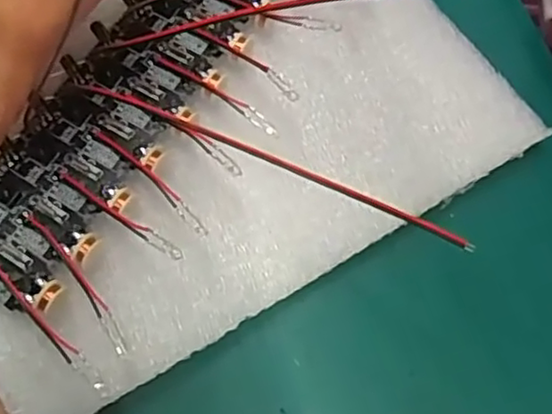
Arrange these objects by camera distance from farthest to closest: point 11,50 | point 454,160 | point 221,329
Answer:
point 454,160, point 221,329, point 11,50

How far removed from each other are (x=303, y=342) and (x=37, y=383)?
7.3 cm

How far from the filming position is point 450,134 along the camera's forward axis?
0.21 m

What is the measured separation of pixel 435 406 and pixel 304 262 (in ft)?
0.17

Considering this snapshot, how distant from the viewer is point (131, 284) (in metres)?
0.18

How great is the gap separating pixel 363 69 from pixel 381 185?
0.132ft

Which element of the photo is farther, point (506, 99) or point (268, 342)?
point (506, 99)

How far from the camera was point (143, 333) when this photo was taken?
0.18 meters

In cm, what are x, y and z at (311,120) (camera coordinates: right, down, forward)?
(1.1, -2.7, 20.5)

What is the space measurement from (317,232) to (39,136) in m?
0.09

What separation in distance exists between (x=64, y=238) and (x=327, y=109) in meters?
0.09

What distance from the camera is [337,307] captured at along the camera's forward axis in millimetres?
196

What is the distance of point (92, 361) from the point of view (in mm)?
171

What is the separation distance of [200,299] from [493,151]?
100 mm

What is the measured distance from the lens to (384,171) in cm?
20.1

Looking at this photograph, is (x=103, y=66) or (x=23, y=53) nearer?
(x=23, y=53)

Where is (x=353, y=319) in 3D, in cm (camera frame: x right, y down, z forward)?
(2.2, 3.2, 19.5)

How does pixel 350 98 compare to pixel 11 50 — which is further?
pixel 350 98

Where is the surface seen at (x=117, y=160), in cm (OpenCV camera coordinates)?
(-4.7, -1.4, 19.0)

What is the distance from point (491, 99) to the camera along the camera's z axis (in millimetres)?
212

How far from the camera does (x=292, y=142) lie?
202mm

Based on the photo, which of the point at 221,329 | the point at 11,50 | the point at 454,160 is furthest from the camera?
the point at 454,160

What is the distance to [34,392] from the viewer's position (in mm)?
171
